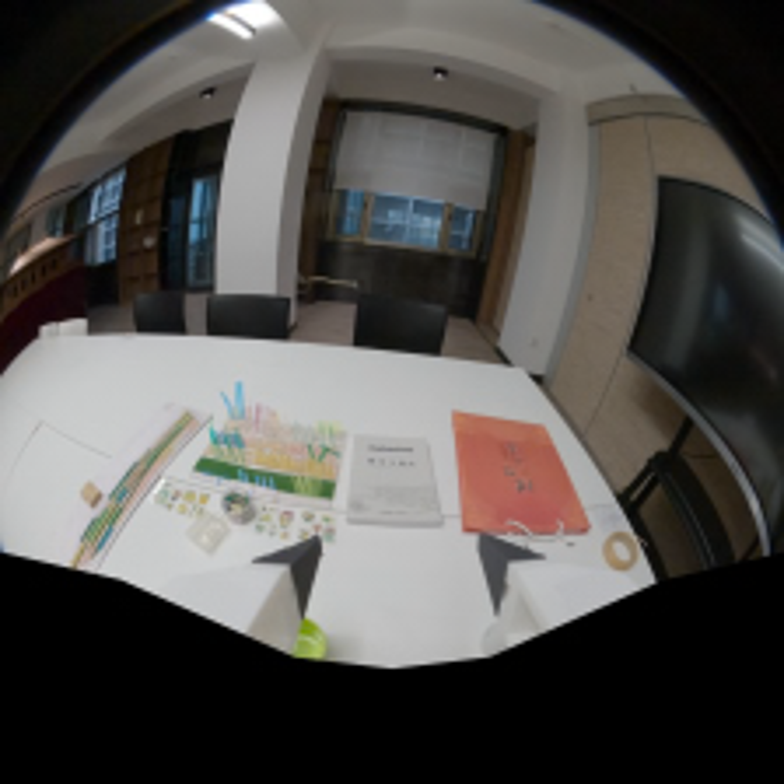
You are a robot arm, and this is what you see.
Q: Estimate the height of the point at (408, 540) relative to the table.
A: 0mm
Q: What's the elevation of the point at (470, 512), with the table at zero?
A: 17mm
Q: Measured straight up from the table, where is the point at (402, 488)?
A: 17mm
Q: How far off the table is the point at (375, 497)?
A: 17mm
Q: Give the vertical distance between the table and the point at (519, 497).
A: 17mm
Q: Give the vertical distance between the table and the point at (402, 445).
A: 17mm
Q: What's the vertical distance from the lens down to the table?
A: 460mm
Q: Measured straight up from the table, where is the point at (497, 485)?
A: 17mm
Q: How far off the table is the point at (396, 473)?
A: 19mm
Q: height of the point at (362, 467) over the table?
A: 19mm
